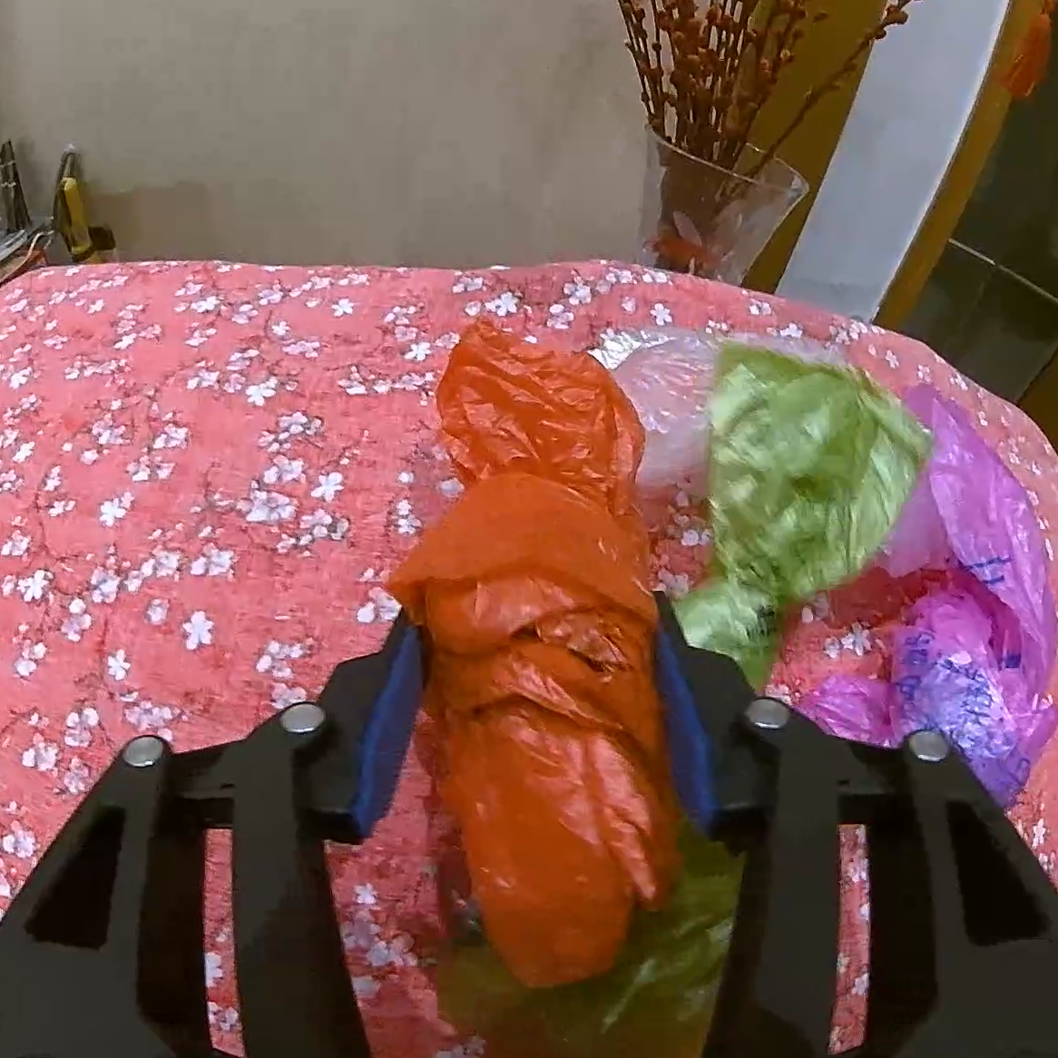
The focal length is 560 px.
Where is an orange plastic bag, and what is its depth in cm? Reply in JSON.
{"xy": [526, 589], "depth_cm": 10.4}
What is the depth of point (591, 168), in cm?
68.1
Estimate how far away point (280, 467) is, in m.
0.164
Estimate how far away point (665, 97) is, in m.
0.335
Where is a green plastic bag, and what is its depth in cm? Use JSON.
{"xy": [818, 457], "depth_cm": 13.7}
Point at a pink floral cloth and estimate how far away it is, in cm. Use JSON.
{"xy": [148, 498], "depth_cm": 14.7}
